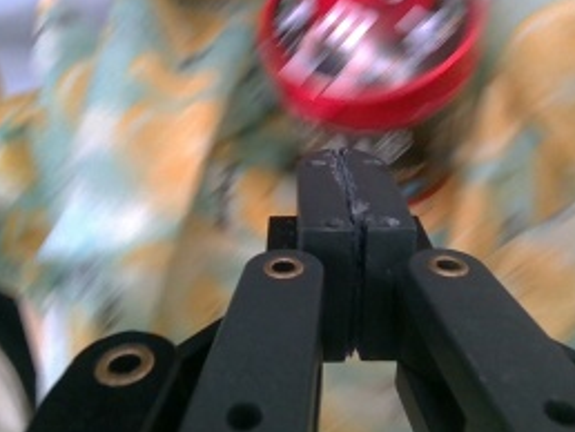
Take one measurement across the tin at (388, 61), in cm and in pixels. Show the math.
Physical size: about 6.4 cm
Opposite edges: (260, 19), (463, 87)
Size in the image = sqrt((463 - 260)^2 + (87 - 19)^2) = 214 px
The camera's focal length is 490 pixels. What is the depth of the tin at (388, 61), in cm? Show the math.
Depth = focal length * physical size / size in the image = 490 * 6.4 / 214 = 14.7 cm
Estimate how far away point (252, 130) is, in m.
0.210
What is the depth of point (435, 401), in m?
0.069
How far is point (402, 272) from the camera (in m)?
0.075
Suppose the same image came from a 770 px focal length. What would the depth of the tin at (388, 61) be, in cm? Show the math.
Depth = focal length * physical size / size in the image = 770 * 6.4 / 214 = 23.0 cm
